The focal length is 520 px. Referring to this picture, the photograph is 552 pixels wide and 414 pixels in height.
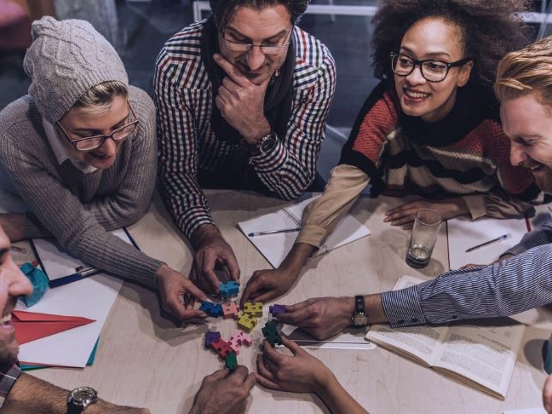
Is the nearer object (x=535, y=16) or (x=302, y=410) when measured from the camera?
(x=302, y=410)

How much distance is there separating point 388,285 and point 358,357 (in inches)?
12.0

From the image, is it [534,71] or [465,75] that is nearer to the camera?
[534,71]

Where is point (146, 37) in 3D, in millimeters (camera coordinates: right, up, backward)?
(-1158, 1507, -4656)

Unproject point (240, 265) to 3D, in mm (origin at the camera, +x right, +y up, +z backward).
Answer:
(-116, -191, -1713)

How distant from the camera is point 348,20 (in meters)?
5.39

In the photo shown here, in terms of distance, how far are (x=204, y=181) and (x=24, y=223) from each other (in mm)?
694

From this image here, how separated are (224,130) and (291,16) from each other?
50cm

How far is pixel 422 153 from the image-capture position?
198 centimetres

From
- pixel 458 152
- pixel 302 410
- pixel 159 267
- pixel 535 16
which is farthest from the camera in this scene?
pixel 535 16

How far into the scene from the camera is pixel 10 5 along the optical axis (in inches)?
119

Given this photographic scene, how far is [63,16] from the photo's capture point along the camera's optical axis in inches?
111

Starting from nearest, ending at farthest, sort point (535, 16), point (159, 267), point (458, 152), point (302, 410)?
1. point (302, 410)
2. point (159, 267)
3. point (458, 152)
4. point (535, 16)

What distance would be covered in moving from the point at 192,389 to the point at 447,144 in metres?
1.21

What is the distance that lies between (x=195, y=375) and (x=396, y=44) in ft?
4.34

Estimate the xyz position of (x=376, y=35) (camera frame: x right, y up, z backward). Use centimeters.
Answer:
(38, 64, -196)

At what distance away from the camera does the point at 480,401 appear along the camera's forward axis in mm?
1330

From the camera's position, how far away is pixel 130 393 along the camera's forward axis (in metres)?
1.32

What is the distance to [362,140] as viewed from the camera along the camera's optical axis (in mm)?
1925

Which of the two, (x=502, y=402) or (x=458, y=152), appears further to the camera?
(x=458, y=152)

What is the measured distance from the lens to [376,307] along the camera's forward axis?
1.52 metres

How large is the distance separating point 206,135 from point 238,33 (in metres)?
0.49

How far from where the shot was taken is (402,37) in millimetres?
1795
